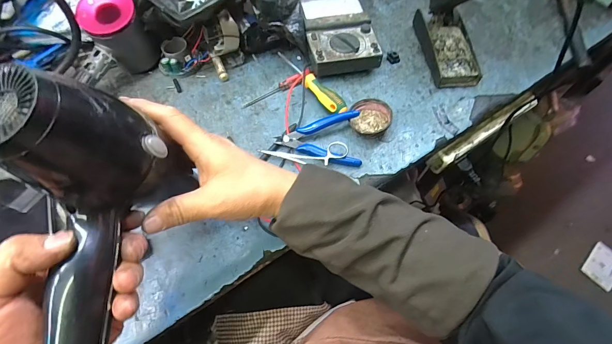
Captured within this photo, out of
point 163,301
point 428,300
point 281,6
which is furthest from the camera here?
point 281,6

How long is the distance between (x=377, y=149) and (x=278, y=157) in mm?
144

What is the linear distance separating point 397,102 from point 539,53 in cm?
28.9

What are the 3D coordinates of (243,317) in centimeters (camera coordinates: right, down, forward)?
(-9.6, 22.3, 47.9)

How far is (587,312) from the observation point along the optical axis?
0.802ft

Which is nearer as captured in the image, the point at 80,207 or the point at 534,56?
the point at 80,207

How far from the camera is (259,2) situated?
42.5 centimetres

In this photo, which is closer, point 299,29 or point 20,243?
point 20,243

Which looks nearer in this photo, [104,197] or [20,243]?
[20,243]

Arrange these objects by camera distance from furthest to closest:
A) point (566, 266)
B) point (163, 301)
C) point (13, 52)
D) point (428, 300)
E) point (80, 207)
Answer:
point (566, 266), point (13, 52), point (163, 301), point (428, 300), point (80, 207)

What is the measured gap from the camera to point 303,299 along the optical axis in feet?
1.625

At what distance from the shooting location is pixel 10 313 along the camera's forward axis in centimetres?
18.9

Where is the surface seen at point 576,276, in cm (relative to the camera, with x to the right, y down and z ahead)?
(101.4, 39.2, 117.3)

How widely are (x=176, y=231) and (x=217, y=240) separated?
5.7 centimetres

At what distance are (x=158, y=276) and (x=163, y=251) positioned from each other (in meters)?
0.030

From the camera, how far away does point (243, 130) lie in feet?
1.548

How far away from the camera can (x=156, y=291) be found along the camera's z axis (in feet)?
1.196

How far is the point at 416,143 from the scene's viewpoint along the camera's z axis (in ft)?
1.501

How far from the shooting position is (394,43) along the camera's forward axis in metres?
0.558

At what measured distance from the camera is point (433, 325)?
0.299 m

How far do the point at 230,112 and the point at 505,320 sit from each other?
0.423m

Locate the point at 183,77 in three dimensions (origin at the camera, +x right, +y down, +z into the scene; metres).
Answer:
(-0.206, -0.158, 0.526)

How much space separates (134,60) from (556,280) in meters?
1.492
